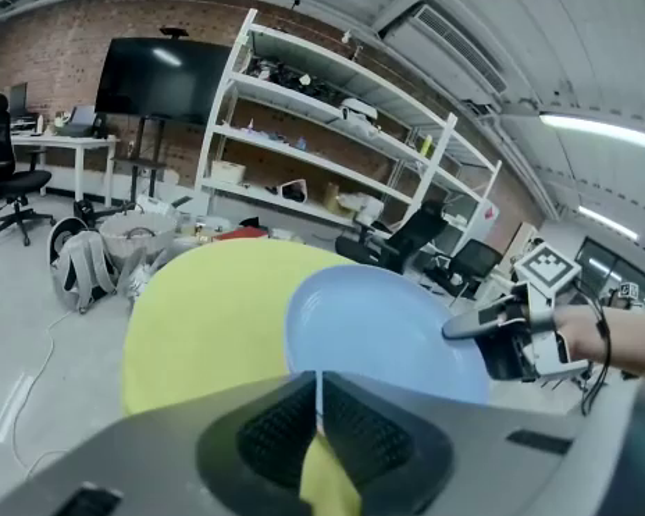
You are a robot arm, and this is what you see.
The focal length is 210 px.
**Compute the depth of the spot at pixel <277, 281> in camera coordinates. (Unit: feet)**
around 1.2 ft

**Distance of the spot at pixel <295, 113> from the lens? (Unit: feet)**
around 6.2 ft

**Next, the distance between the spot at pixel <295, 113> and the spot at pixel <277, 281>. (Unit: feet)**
around 7.0 ft

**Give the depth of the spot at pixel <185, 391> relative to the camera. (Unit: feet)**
around 0.5 ft

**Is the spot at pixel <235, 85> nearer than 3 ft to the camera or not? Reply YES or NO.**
NO

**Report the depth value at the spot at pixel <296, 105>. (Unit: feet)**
around 5.1 ft

